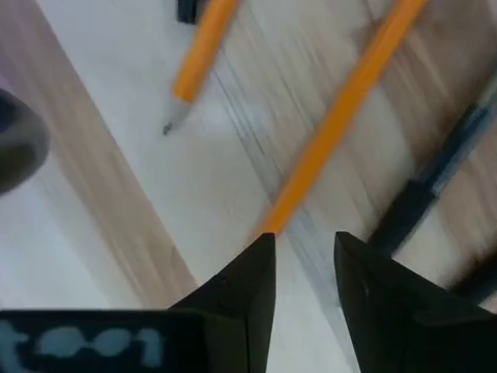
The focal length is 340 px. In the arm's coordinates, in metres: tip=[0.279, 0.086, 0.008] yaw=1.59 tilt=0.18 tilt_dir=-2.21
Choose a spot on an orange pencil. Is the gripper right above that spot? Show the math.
Orange pencil: pixel (343, 114)
Where the gripper would land: (311, 227)
Error right in the picture ≈ 0.011 m
Error up in the picture ≈ 0.043 m
Picture right, in the arm's axes = (cos(yaw), sin(yaw)) = (cos(1.59), sin(1.59)) = (-0.019, 1.000)
Picture up, in the arm's axes = (-sin(yaw), cos(yaw)) = (-1.000, -0.019)
Move = error right × picture right + error up × picture up = 0.011 × (-0.019, 1.000) + 0.043 × (-1.000, -0.019) = (-0.043, 0.010) m
Goal = tip + move = (0.279, 0.086) + (-0.043, 0.010) = (0.236, 0.096) m
Length of the move = √((-0.043)² + 0.010²) = 0.044 m
Lined up (within 0.02 m)? 0.044 ≥ 0.02, so no
